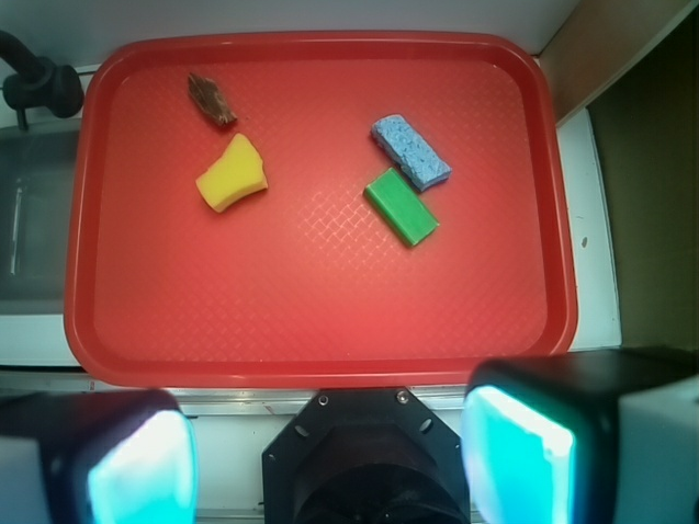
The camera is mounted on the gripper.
Q1. From the camera, how far is the blue sponge at <410, 150>?
[A] 11.9 inches
[B] 6.1 inches
A1. [A] 11.9 inches

Q2. From where this photo was taken, how far away is the dark curved faucet at <37, 81>?
[A] 10.8 inches
[B] 2.0 inches
[C] 3.5 inches
[D] 6.2 inches
A2. [A] 10.8 inches

Q3. In the actual world, the blue sponge at <410, 150> is how far from the red tray at <318, 317>?
[A] 6.2 inches
[B] 3.5 inches
A3. [A] 6.2 inches

Q4. If you stretched a string from the green block at <402, 206> straight to point <620, 72>, how long would it be?
[A] 26.8 inches
[B] 14.2 inches
[C] 4.0 inches
[D] 7.5 inches
A4. [D] 7.5 inches

